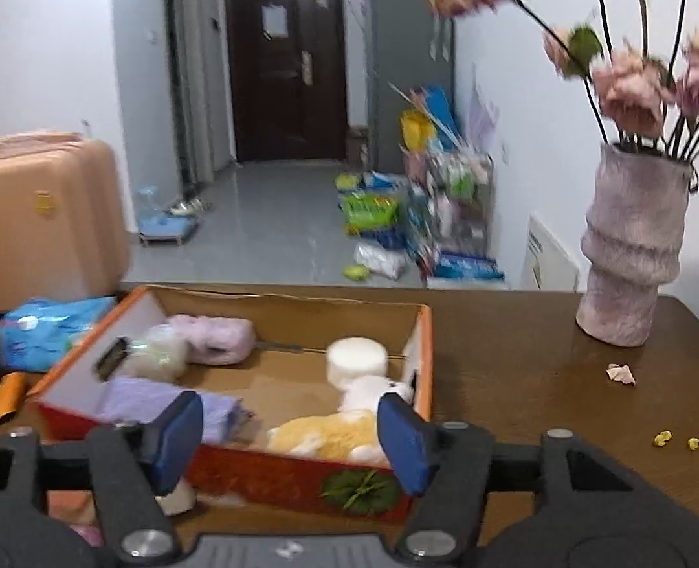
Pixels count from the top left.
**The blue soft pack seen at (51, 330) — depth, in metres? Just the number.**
0.472

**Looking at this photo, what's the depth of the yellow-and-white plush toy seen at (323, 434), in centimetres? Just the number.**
34.7

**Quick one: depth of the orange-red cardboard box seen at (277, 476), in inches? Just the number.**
12.6

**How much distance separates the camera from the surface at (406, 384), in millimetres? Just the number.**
465

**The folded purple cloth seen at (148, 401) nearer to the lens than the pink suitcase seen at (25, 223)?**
yes

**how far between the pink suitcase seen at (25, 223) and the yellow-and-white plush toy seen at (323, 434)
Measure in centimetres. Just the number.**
46.8

